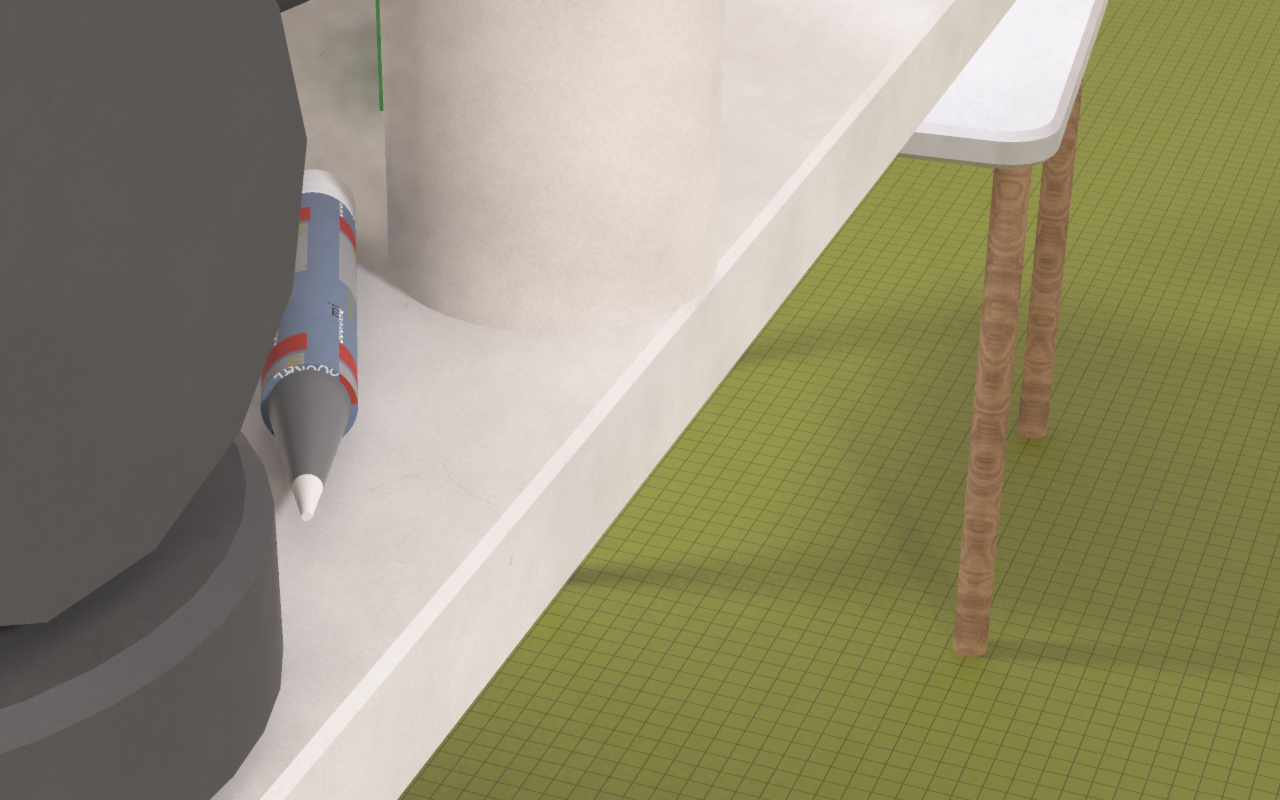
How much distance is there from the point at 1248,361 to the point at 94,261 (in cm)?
230.7

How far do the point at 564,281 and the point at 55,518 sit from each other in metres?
0.184

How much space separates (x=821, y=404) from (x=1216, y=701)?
0.564m

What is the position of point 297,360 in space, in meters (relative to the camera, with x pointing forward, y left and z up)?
(0.466, 0.063, 0.007)

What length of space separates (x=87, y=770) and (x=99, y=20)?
102 millimetres

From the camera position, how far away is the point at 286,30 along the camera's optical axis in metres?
0.668

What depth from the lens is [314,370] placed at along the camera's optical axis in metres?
0.465

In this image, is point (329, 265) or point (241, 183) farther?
point (329, 265)

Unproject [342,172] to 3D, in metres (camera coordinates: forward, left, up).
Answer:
(0.586, 0.069, 0.052)

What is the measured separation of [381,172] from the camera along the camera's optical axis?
23.09 inches

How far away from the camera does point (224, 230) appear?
0.360 m

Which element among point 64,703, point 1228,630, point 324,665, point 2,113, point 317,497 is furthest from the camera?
point 1228,630

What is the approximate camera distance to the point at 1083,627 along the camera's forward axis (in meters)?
2.114

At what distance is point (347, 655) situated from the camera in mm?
413

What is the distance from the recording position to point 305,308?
48.4 cm

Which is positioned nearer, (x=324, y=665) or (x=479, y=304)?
(x=324, y=665)

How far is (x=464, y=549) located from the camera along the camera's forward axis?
443 millimetres
